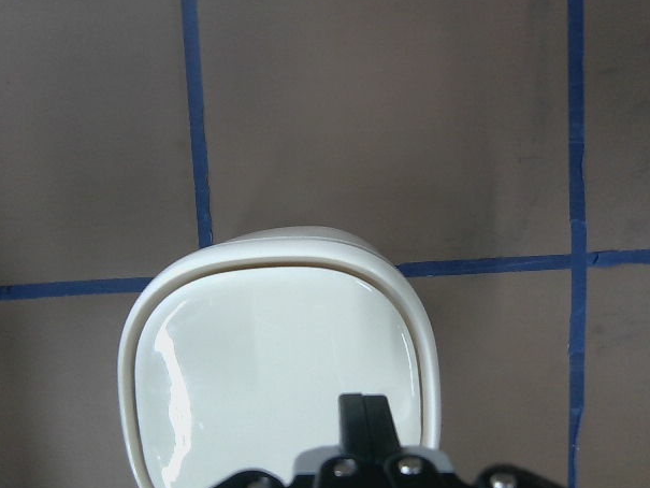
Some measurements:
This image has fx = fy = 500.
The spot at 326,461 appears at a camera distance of 11.8 centimetres.
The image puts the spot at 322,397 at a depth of 19.5 centimetres.
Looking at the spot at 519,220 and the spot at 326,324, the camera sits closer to the spot at 326,324.
